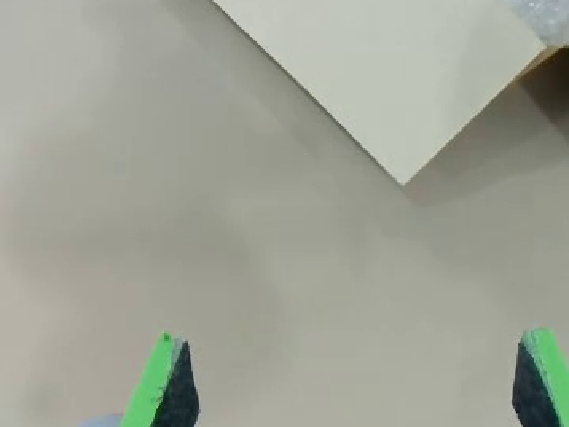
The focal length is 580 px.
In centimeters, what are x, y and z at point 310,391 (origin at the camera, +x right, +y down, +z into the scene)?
(1.7, 12.7, 39.9)

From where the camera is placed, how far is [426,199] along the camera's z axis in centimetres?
40.0

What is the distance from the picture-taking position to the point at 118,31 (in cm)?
41.7

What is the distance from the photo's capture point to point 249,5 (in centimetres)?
37.4

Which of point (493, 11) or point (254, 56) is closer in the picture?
point (493, 11)

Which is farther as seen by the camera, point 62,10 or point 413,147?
point 62,10

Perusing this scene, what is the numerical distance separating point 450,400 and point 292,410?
114mm

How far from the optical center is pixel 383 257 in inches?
15.74

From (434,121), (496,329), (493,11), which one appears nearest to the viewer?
(493,11)

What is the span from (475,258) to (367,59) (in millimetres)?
161

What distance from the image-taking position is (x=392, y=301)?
39.8 centimetres

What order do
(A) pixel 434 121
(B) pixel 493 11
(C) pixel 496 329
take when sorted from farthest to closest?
1. (C) pixel 496 329
2. (A) pixel 434 121
3. (B) pixel 493 11

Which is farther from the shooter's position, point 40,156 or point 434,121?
point 40,156

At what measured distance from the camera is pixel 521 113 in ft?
1.31

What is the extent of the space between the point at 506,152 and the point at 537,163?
0.087 ft

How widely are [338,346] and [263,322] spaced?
55mm

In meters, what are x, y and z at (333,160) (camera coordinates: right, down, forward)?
(0.035, -0.037, 0.404)

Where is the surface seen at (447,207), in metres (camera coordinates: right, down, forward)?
(0.115, -0.004, 0.399)

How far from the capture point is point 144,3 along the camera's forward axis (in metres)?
0.42

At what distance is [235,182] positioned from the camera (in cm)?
40.8

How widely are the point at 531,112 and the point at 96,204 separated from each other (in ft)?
1.08

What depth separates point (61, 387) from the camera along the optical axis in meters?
0.41

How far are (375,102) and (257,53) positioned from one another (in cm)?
10.4
